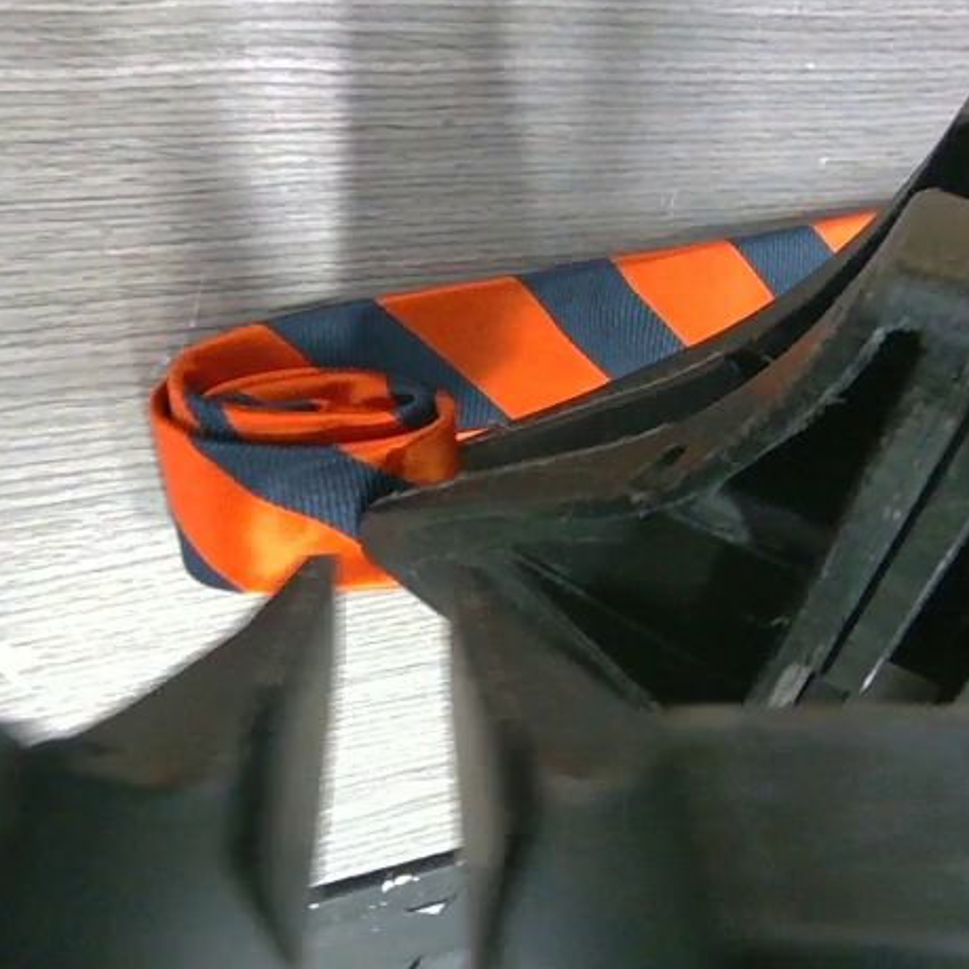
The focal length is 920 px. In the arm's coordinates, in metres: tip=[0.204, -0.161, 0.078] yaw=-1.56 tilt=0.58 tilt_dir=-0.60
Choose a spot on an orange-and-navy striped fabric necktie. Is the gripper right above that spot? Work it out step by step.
Orange-and-navy striped fabric necktie: pixel (313, 410)
Spot straight below the gripper: (288, 438)
Gap right in the image ≈ -0.002 m
Gap up in the image ≈ 0.018 m
Image right, in the arm's axes = (cos(yaw), sin(yaw)) = (cos(-1.56), sin(-1.56)) = (0.011, -1.000)
Image up, in the arm's axes = (-sin(yaw), cos(yaw)) = (1.000, 0.011)
Move = gap right * image right + gap up * image up = -0.002 * (0.011, -1.000) + 0.018 * (1.000, 0.011) = (0.018, 0.002) m
Goal = tip + move = (0.204, -0.161) + (0.018, 0.002) = (0.222, -0.159) m
Length of the move = sqrt(0.018^2 + 0.002^2) = 0.018 m
Lined up (within 0.02 m)? 0.018 < 0.02, so yes
